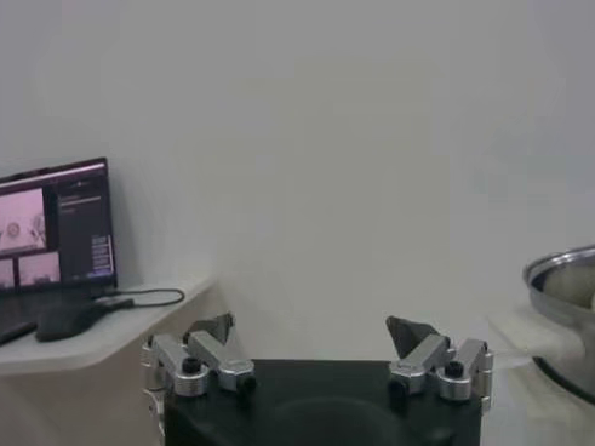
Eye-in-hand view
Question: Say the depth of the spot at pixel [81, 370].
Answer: 852mm.

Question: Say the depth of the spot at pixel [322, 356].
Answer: 737mm.

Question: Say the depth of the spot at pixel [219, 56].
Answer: 758mm.

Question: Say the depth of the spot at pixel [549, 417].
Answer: 325mm.

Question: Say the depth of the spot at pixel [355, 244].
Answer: 720mm.

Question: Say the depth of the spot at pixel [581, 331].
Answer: 301mm.

